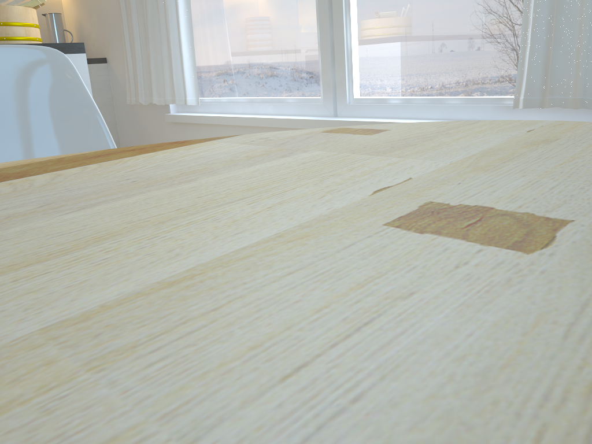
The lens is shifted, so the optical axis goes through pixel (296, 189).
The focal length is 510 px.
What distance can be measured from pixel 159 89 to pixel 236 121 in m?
0.65

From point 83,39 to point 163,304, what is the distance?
430 cm

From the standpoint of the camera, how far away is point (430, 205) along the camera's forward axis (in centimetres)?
35

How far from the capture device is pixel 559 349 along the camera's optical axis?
0.18 metres

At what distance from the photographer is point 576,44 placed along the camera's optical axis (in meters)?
1.63

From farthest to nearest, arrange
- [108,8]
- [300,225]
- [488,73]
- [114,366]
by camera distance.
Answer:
[108,8]
[488,73]
[300,225]
[114,366]

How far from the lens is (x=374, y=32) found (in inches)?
92.6

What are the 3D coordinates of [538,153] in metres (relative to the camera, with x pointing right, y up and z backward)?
(0.23, 0.04, -0.50)

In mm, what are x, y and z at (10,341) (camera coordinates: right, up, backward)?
(-115, -61, -206)

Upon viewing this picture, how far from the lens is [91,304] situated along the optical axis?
23 cm

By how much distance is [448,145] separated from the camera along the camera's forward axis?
57 centimetres

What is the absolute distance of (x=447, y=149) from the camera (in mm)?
546

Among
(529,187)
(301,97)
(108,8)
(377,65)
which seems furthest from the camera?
(108,8)

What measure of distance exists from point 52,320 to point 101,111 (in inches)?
156

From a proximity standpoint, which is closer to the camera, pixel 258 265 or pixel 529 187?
pixel 258 265

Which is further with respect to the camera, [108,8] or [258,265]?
[108,8]

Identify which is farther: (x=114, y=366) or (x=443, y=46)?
(x=443, y=46)

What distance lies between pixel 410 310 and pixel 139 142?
12.5ft

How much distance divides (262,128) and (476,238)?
2.62m

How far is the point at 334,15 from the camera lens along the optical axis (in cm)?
244

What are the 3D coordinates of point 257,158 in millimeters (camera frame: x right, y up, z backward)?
(-43, 35, -571)

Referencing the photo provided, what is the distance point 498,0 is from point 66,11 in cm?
346

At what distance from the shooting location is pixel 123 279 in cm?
26
